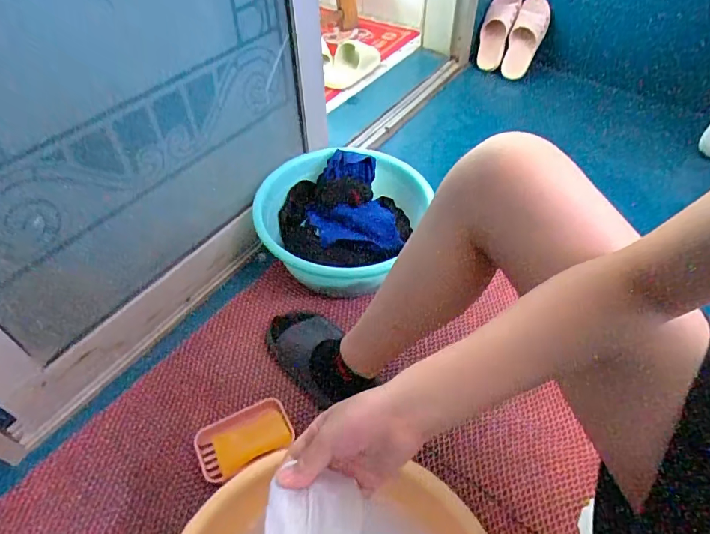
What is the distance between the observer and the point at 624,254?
1.129 feet

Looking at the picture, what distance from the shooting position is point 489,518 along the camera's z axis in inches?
23.33

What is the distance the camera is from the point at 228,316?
0.774 m

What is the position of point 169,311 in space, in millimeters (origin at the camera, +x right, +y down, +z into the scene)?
(-305, 73, 739)

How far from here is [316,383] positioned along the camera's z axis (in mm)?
684

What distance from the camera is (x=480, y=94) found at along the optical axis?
1219 millimetres

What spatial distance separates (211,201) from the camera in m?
0.752

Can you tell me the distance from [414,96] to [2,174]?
90.3cm

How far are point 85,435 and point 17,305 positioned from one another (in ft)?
0.736

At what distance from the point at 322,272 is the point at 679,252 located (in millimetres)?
480

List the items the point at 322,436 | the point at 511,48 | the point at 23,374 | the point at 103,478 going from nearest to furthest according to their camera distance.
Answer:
the point at 322,436 < the point at 23,374 < the point at 103,478 < the point at 511,48

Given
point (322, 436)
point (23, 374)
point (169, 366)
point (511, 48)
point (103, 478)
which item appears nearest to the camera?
point (322, 436)

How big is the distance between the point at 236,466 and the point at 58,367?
0.282m

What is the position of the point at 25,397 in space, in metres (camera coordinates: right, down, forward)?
(-0.436, 0.173, 0.594)

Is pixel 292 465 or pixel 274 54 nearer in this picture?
pixel 292 465

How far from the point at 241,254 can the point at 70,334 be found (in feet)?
0.954

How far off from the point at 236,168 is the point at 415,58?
778 mm

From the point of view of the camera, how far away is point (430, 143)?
120.4 cm

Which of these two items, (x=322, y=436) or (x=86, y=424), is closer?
(x=322, y=436)

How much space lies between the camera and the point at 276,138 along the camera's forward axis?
785mm

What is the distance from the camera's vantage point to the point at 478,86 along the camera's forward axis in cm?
121.1

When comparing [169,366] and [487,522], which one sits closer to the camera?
[487,522]

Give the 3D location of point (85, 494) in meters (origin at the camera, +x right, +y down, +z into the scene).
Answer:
(-0.379, 0.320, 0.632)
